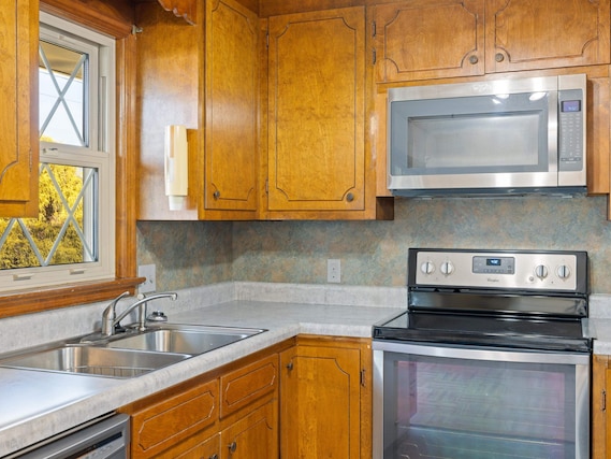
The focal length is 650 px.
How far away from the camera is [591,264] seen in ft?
8.89

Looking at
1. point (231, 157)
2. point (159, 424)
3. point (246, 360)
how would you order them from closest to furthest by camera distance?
1. point (159, 424)
2. point (246, 360)
3. point (231, 157)

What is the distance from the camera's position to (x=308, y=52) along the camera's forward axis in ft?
9.32

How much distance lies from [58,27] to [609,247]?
2290 mm

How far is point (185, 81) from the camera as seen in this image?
8.09 feet

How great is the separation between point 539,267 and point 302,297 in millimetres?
1098

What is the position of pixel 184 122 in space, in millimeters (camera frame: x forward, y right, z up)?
(2468, -459, 406)

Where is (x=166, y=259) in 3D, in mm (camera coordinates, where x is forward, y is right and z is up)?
(2789, -591, -128)

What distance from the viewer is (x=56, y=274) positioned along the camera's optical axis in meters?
2.28

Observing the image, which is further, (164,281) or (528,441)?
(164,281)

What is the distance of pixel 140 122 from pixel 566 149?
5.33 feet

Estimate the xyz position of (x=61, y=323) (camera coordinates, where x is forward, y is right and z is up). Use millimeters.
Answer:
(2179, -811, -311)

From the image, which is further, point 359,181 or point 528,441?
point 359,181

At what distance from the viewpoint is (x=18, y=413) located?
137cm

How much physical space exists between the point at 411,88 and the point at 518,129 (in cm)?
46

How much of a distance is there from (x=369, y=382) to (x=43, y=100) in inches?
60.7

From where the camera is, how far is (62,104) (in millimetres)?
2336

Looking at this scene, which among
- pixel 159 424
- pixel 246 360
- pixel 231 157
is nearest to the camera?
pixel 159 424

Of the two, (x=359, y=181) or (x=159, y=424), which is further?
(x=359, y=181)

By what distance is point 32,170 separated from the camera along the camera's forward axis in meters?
1.69

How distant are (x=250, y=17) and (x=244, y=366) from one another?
1.53 meters

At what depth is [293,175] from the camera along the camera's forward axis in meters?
2.86

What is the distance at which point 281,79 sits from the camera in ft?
9.45
